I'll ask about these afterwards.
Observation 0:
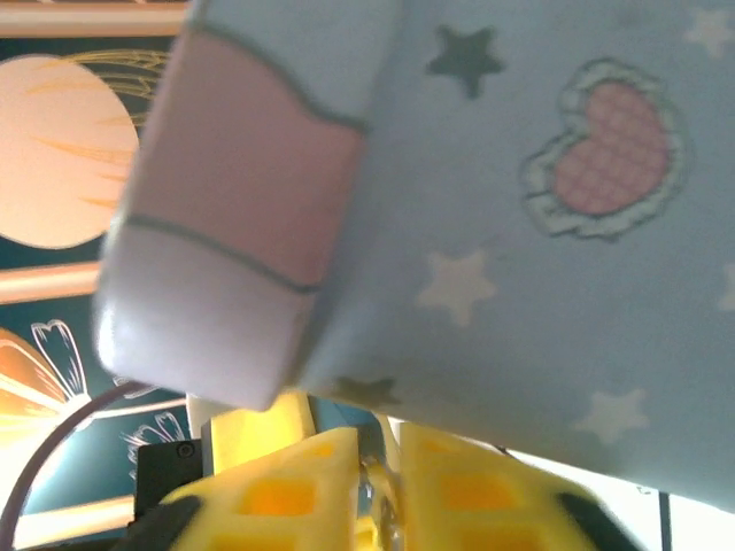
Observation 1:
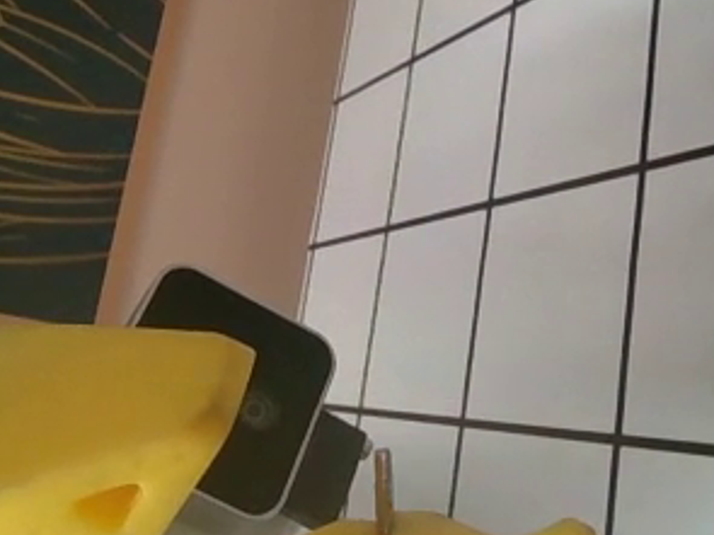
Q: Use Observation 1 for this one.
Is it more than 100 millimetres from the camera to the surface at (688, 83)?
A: Yep.
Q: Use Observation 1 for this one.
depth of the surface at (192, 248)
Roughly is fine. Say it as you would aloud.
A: Six hundred seventy-three millimetres.
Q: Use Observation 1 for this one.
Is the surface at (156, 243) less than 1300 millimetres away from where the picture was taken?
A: Yep.
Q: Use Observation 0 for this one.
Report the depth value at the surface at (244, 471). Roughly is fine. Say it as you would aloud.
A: Seventy-one millimetres.
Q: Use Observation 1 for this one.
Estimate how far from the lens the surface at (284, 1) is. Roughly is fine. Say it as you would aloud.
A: Seven hundred twenty-one millimetres.
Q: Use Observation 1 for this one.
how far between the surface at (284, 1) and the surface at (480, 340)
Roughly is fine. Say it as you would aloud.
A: Three hundred ninety-three millimetres.
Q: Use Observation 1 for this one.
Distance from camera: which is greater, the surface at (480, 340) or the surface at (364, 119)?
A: The surface at (364, 119).
